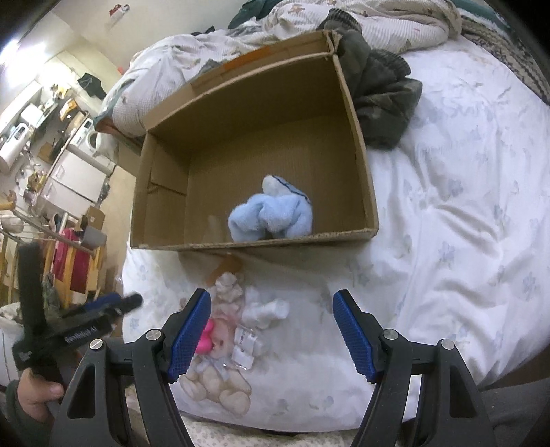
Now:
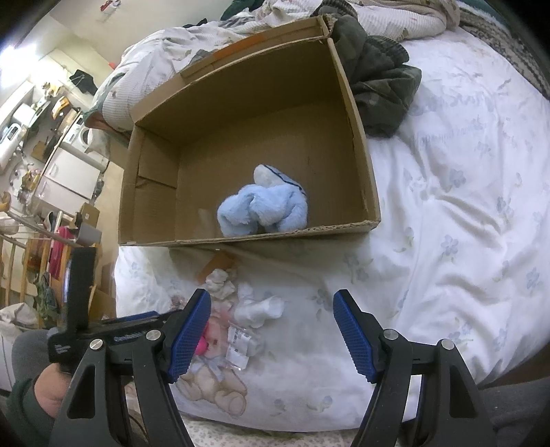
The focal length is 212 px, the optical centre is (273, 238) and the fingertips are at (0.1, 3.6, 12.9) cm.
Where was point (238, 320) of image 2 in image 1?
[245, 321]
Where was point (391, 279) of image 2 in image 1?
[391, 283]
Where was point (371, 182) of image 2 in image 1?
[371, 193]
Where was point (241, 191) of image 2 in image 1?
[251, 199]
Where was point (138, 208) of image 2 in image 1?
[149, 213]
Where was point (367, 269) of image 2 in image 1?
[368, 274]
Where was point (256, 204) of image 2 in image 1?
[265, 212]
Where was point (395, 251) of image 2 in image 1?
[395, 257]
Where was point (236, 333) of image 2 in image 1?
[243, 334]
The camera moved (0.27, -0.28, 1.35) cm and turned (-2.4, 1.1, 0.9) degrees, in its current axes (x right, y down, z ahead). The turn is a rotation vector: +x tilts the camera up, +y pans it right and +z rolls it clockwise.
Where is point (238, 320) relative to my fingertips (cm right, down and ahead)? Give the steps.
Match in image 1: (245, 321)
Lens distortion: small
With the camera's turn undone = (245, 321) rotated by (2.4, -1.1, -0.9) degrees = (243, 312)
Parallax in y = 312 − 320 = -8 px, too small to triangulate
Depth ≈ 19.1 cm
Right of the camera ≈ -3.4 cm
Down from the camera ≈ 7.9 cm
Offset = (right, down, depth) − fingertips = (-3.4, 7.9, 19.1) − (0.1, 3.6, 12.9) = (-3.5, 4.3, 6.2) cm
Is that point where the fingertips would close? no
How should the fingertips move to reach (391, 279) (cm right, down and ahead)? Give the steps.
Match in image 1: (391, 283)
Lens distortion: too large to triangulate
Depth ≈ 16.3 cm
Right of the camera ≈ 10.4 cm
Down from the camera ≈ 3.6 cm
Offset = (right, down, depth) − fingertips = (10.4, 3.6, 16.3) − (0.1, 3.6, 12.9) = (10.3, 0.0, 3.4) cm
Is that point where the fingertips would close? no
